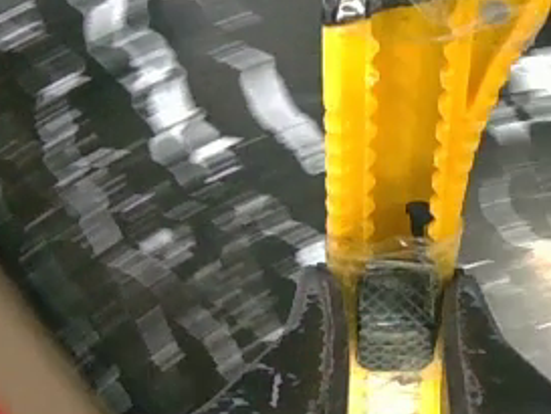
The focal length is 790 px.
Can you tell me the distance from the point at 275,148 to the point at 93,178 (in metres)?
0.100

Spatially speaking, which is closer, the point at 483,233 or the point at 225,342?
the point at 483,233

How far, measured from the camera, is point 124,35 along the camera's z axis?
0.344 m

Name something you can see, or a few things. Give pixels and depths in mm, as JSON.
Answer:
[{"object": "yellow utility knife", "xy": [416, 106], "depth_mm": 115}]

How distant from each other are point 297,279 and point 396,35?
23.1 centimetres

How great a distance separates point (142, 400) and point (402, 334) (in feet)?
0.964

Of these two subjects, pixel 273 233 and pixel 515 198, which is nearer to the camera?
pixel 515 198

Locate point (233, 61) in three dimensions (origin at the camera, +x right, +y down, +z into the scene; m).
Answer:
(-0.016, -0.057, 0.319)

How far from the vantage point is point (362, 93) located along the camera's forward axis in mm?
114

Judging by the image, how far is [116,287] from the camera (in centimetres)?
39.0

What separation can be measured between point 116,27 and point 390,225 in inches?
9.66

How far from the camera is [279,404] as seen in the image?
0.284ft

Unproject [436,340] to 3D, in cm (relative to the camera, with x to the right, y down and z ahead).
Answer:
(2.7, 2.3, 13.1)

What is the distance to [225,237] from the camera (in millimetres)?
346

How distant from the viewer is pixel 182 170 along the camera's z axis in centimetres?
34.8

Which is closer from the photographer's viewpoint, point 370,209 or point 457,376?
point 457,376

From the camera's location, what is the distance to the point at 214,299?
0.360m

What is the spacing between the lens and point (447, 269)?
0.129 m
